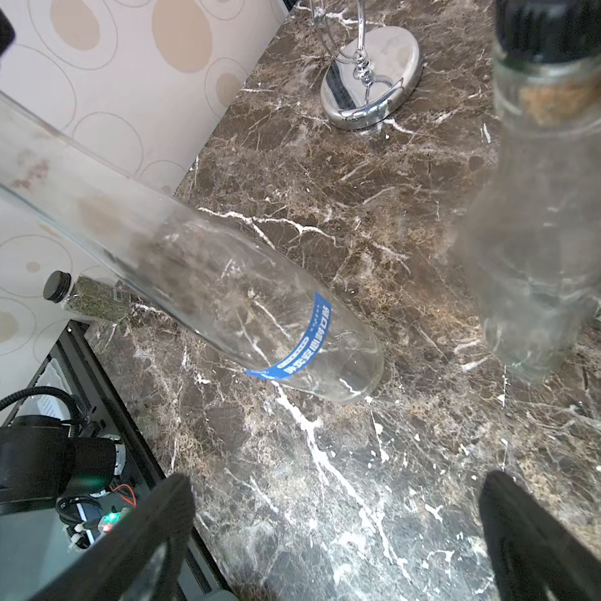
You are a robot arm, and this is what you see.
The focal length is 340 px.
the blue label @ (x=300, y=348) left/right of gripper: left
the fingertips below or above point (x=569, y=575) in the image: above
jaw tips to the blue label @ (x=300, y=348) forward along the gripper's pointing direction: 9.8 cm
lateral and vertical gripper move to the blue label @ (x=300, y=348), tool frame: 2.2 cm left; 2.2 cm down
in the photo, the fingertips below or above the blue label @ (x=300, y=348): below
